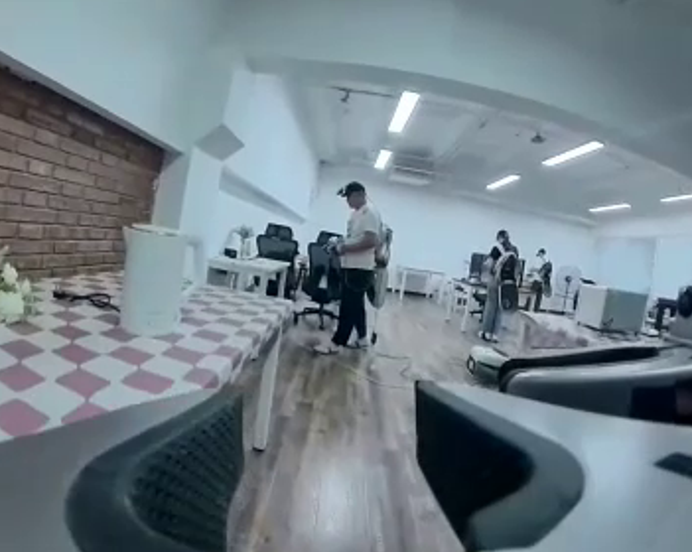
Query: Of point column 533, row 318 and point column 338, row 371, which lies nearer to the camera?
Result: Point column 533, row 318 is nearer the lens.
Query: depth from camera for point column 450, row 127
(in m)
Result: 4.25 metres, roughly.
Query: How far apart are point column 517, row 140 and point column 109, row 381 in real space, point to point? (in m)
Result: ~5.41 metres
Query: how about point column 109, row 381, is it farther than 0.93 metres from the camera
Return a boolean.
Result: False
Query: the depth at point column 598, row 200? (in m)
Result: I'd estimate 4.64 metres.
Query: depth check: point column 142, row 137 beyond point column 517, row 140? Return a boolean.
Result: False
